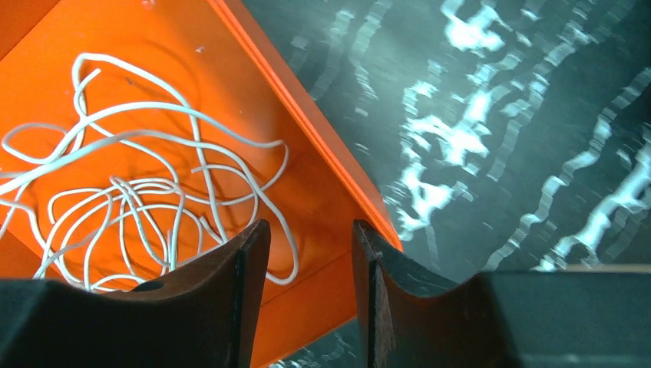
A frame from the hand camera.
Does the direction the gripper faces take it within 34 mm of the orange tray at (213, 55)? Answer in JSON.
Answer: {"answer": false}
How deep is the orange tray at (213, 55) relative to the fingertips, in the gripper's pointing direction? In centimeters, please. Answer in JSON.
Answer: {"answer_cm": 7.0}
